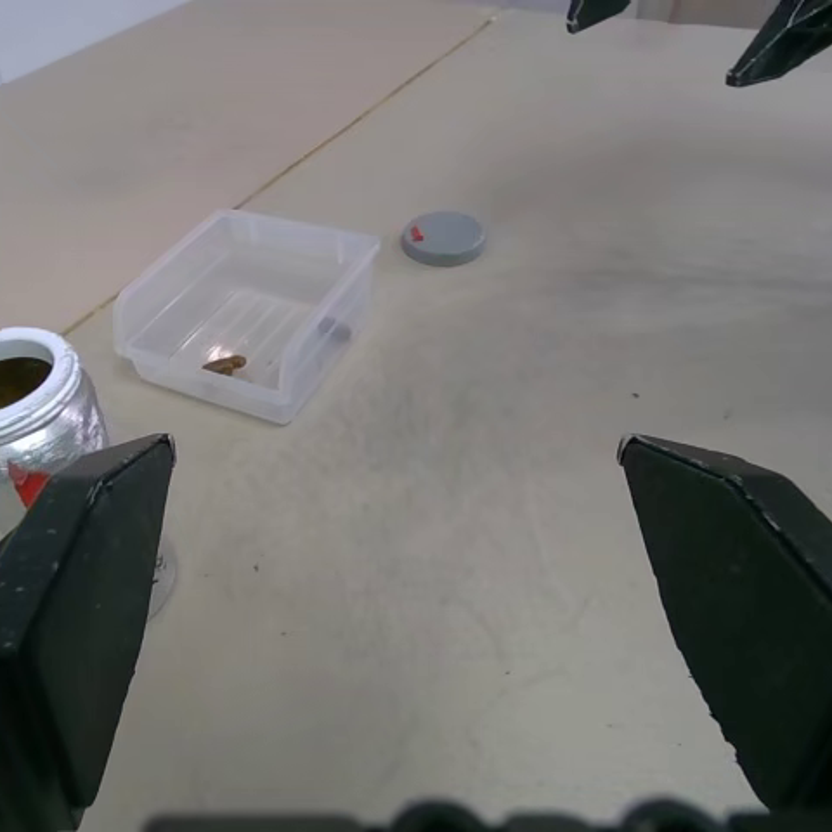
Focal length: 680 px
If the image were flipped top to bottom before planning, on which side, left or right, would the translucent box located at (267, 290) appear?
A: left B: right
A

Measured horizontally, which side edge of the photo is a longer distance from the translucent box located at (267, 290): left or right?
A: right B: left
A

